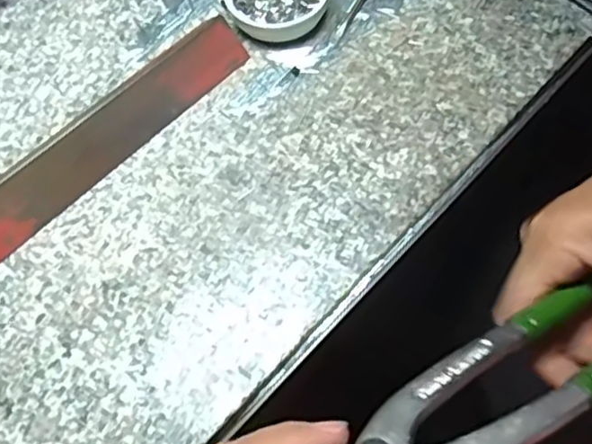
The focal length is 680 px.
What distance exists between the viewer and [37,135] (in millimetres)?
441

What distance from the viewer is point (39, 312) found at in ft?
1.259

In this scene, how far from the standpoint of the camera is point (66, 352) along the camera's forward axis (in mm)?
372

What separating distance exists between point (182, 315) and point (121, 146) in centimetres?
11.9

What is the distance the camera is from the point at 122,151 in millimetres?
427

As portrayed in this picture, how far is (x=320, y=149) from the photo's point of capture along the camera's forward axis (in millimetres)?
423

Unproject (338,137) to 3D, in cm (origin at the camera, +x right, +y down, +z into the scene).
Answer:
(2.7, -5.4, 42.6)

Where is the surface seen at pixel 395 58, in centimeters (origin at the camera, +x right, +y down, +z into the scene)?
(6.9, -11.2, 45.4)

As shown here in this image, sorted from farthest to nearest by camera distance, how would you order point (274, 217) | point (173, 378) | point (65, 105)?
point (65, 105), point (274, 217), point (173, 378)

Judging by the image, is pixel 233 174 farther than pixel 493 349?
Yes

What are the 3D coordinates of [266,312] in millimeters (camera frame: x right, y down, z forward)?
(-16, 46, 376)

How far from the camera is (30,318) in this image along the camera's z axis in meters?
0.382

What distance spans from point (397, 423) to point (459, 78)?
0.895 feet

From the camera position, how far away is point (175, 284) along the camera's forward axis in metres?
0.386

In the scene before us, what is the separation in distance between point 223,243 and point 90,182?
95 millimetres

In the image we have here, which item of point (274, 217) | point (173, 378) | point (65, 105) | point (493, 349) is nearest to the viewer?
point (493, 349)

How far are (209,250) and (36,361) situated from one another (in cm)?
10.5

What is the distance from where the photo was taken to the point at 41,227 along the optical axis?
0.407 meters

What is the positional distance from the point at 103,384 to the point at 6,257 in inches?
3.90

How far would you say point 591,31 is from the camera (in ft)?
1.504

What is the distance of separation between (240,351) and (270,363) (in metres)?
0.017

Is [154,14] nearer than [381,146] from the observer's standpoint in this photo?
No
